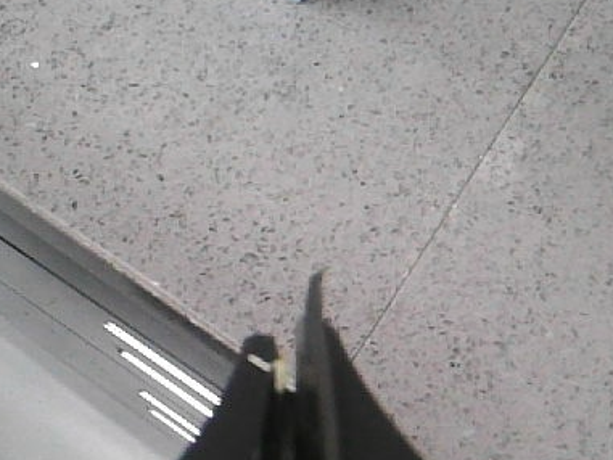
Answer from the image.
Along the camera's viewing axis, the spot at pixel (x=287, y=322) is 11.7 inches out.
The spot at pixel (x=341, y=100) lies at roughly 13.2 inches from the camera.
The distance from the camera to the spot at pixel (x=469, y=123) is 13.2 inches.
Of the spot at pixel (x=559, y=451) and the spot at pixel (x=433, y=124), the camera is farther from the spot at pixel (x=433, y=124).
The distance from the spot at pixel (x=469, y=123) to the spot at pixel (x=287, y=322) is 4.6 inches.
